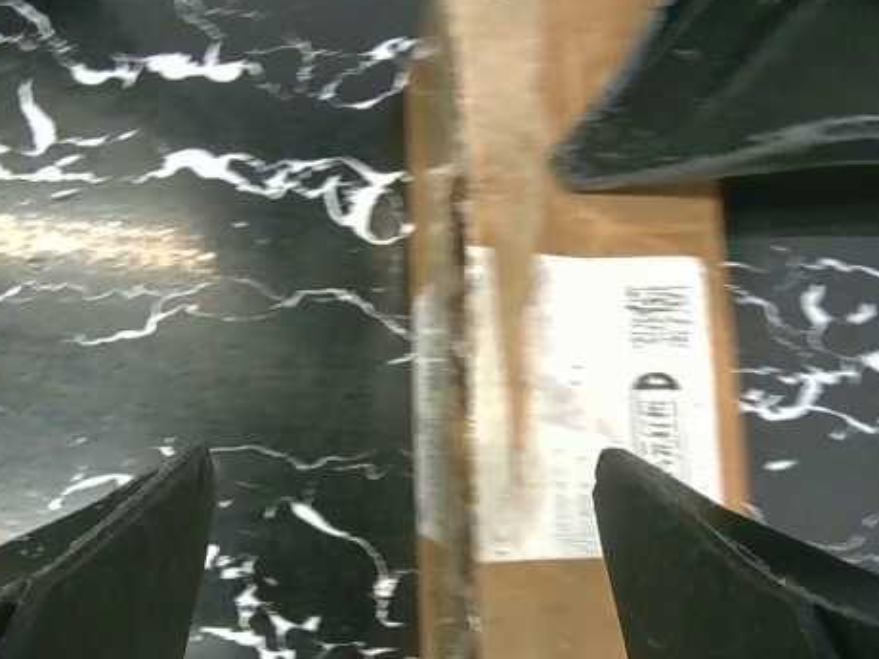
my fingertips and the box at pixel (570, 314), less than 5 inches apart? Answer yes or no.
yes

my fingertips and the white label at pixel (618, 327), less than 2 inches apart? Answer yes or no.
no

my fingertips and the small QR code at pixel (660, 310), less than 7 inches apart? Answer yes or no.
yes

